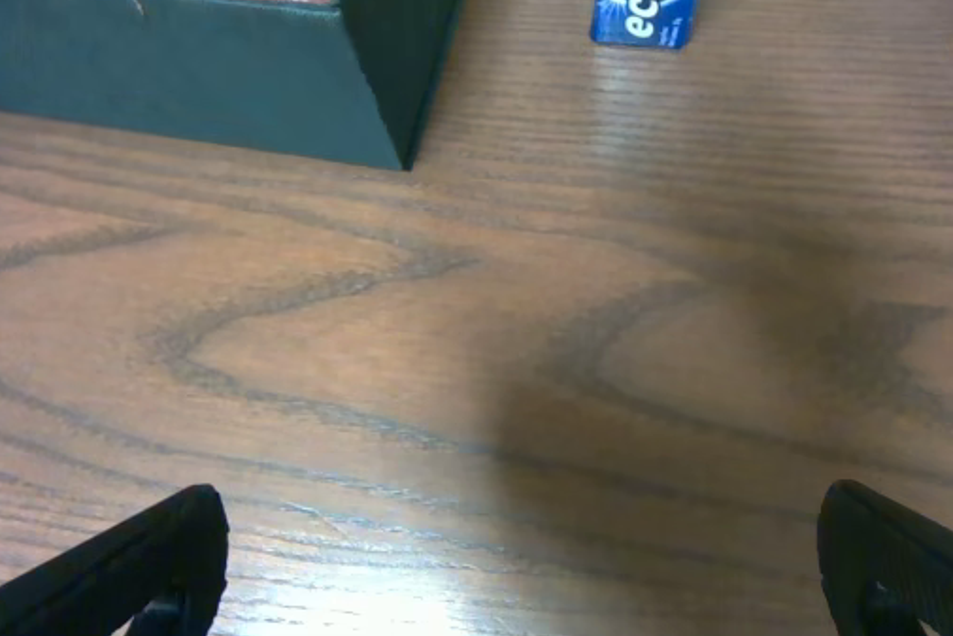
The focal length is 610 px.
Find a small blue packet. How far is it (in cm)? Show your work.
Pixel: (625, 14)
Opposite edges: (597, 1), (693, 10)
Span in the image = sqrt((693 - 597)^2 + (10 - 1)^2) = 96 px
Actual span ≈ 3.5 cm
Depth = focal length * actual span / span in the image = 610 * 3.5 / 96 = 22.2 cm
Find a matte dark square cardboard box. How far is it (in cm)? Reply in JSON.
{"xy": [285, 76], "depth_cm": 18.9}
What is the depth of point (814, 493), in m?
0.183
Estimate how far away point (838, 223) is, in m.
0.212
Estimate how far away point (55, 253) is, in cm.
22.7
